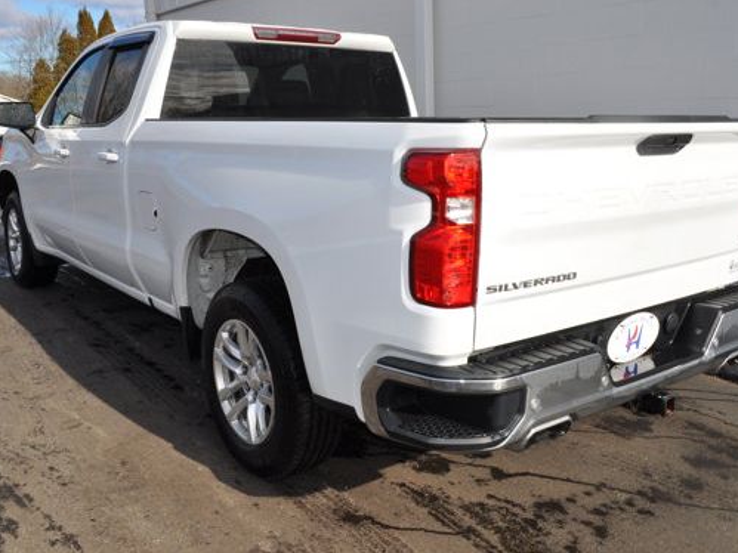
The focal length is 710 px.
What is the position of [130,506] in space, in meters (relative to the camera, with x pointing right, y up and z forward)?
(-0.97, -0.94, 2.91)

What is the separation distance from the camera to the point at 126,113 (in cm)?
385

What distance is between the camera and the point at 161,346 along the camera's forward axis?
4784 mm

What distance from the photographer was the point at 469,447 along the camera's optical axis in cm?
226

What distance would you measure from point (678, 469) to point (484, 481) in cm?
93

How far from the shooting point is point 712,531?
9.38ft

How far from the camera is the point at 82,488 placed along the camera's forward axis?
304 centimetres

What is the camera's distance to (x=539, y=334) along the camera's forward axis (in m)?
2.39

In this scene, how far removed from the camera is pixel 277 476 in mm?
3007

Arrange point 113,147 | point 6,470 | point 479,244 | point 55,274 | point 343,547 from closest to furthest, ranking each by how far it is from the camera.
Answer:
point 479,244
point 343,547
point 6,470
point 113,147
point 55,274

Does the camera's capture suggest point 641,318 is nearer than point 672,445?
Yes

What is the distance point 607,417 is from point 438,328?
6.79ft

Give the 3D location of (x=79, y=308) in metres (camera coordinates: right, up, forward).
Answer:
(-2.32, -0.25, 5.63)

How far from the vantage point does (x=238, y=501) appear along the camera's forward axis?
2943mm

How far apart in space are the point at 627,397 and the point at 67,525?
2187 mm

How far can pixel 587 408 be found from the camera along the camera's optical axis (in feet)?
8.10

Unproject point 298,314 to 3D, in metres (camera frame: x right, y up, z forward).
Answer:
(-0.26, -0.14, 2.64)

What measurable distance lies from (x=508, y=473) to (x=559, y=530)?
452mm

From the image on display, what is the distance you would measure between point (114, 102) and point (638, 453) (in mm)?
3434

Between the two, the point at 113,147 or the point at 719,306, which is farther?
the point at 113,147

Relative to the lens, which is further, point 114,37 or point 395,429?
point 114,37

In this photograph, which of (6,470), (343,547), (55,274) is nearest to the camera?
(343,547)

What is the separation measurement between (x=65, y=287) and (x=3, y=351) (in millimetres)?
1653
